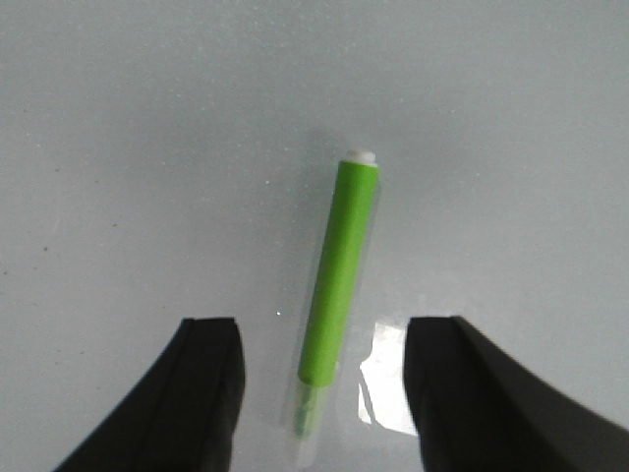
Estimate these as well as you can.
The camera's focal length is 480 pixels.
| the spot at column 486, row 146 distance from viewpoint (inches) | 7.8 |
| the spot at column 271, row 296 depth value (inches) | 8.3 |
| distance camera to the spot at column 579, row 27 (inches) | 7.6 |
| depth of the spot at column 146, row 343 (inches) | 8.5 |
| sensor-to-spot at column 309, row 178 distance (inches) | 8.1 |
